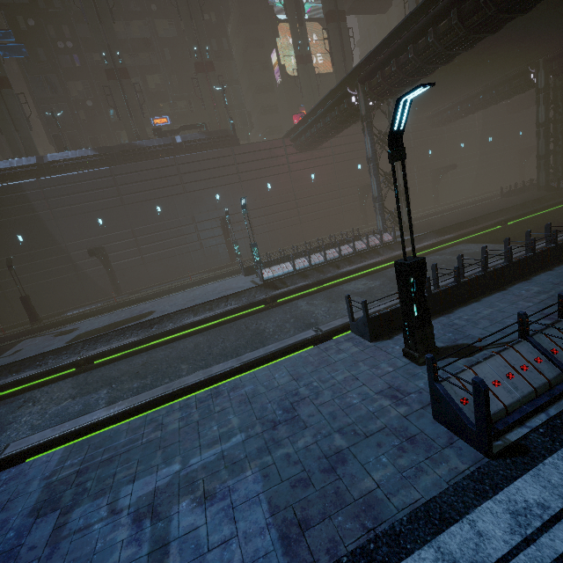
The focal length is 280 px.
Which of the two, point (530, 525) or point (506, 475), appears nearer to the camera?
point (530, 525)

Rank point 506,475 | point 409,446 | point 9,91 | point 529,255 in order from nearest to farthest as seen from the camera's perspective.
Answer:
point 506,475, point 409,446, point 529,255, point 9,91

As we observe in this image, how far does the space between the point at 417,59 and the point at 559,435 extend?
18838 mm

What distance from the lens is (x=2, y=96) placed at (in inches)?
1069

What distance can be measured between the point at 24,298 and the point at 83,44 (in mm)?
31793

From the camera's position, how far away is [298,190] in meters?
33.6

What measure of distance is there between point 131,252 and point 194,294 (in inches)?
509

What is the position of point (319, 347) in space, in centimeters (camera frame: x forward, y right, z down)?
(854, 116, 201)

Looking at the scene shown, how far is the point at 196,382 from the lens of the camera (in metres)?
9.03

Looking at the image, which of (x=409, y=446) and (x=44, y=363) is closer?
(x=409, y=446)

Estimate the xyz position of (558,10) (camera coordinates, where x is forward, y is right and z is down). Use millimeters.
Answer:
(17438, 17138, -16756)

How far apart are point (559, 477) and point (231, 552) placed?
14.7ft

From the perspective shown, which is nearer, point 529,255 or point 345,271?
point 529,255

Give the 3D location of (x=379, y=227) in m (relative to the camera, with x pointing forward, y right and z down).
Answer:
(23.00, 8.01, -4.42)

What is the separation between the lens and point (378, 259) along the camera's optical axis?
61.7ft

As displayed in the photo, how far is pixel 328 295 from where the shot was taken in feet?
54.2

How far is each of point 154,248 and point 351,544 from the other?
98.4 ft

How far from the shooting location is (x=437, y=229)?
22.5 m

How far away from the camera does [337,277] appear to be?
713 inches

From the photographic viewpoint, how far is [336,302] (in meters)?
15.1

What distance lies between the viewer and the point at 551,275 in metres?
9.62

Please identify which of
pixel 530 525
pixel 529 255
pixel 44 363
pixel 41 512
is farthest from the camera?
pixel 44 363

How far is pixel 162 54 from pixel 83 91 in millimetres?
10884
